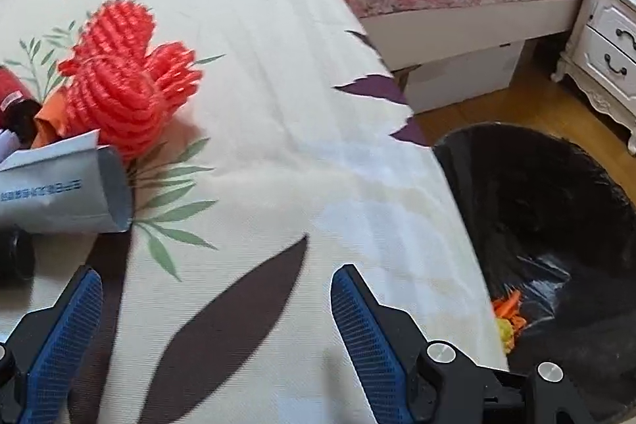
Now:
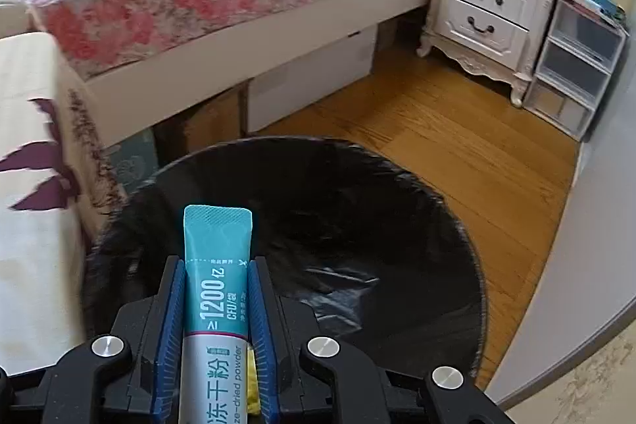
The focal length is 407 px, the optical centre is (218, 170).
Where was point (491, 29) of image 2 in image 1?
[624, 71]
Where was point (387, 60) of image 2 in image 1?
[522, 77]
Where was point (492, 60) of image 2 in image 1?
[619, 102]
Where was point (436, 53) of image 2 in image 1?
[568, 82]
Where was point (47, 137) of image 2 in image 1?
[387, 73]
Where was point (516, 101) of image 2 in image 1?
[632, 148]
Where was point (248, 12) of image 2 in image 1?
[431, 0]
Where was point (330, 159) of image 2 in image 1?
[564, 159]
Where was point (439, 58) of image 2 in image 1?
[569, 87]
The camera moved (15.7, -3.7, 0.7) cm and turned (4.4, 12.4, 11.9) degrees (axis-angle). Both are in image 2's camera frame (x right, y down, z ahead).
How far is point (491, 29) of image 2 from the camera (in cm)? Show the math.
In image 1: (624, 71)
Lens distortion: too large to triangulate
Depth by eye ≈ 128.6 cm
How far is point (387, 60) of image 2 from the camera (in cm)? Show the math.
In image 1: (522, 77)
Lens distortion: too large to triangulate
Depth by eye ≈ 160.2 cm
